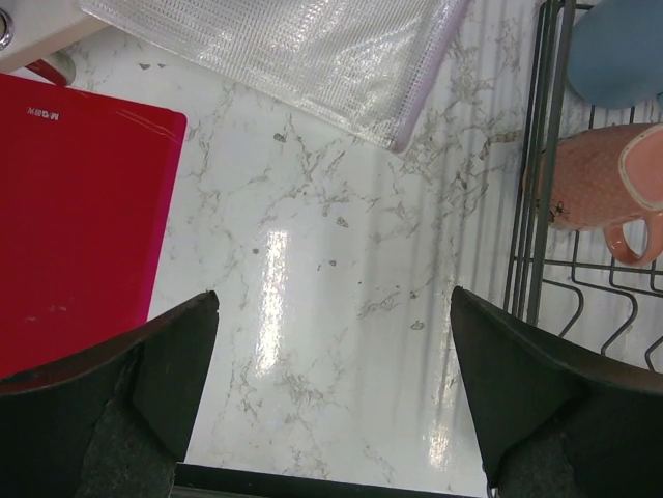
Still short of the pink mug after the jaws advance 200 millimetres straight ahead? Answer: No
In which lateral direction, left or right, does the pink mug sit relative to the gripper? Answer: Right
